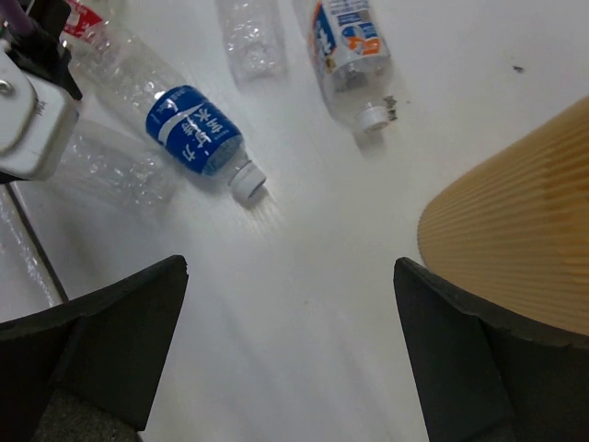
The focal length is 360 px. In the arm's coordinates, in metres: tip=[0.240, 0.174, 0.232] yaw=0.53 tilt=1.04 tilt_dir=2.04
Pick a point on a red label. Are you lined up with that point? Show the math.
Red label: at (83, 17)
Where the gripper would land if lowered vertically: (277, 273)
Gap right in the image ~ -0.188 m
Gap up in the image ~ 0.235 m
Image right, in the arm's axes = (cos(yaw), sin(yaw)) = (cos(0.53), sin(0.53)) = (0.863, 0.506)
Image up, in the arm's axes = (-sin(yaw), cos(yaw)) = (-0.506, 0.863)
Move = gap right * image right + gap up * image up = -0.188 * (0.863, 0.506) + 0.235 * (-0.506, 0.863) = (-0.281, 0.108) m
New position = tip + move = (0.240, 0.174) + (-0.281, 0.108) = (-0.041, 0.282) m
Length of the move = sqrt((-0.281)**2 + 0.108**2) = 0.301 m
Lined up (within 0.02 m)? 0.301 >= 0.02, so no
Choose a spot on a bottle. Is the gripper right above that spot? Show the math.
Bottle: at (135, 83)
Where the gripper would land if lowered vertically: (277, 273)
Gap right in the image ~ -0.152 m
Gap up in the image ~ 0.197 m
Image right, in the arm's axes = (cos(yaw), sin(yaw)) = (cos(0.53), sin(0.53)) = (0.863, 0.506)
Image up, in the arm's axes = (-sin(yaw), cos(yaw)) = (-0.506, 0.863)
Move = gap right * image right + gap up * image up = -0.152 * (0.863, 0.506) + 0.197 * (-0.506, 0.863) = (-0.231, 0.093) m
New position = tip + move = (0.240, 0.174) + (-0.231, 0.093) = (0.009, 0.267) m
Length of the move = sqrt((-0.231)**2 + 0.093**2) = 0.249 m
Lined up (within 0.02 m)? 0.249 >= 0.02, so no
